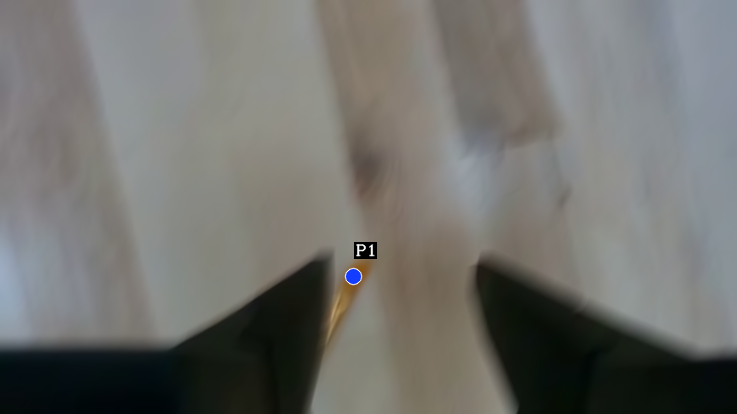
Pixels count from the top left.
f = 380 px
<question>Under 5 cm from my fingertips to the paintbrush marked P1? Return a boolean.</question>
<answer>true</answer>
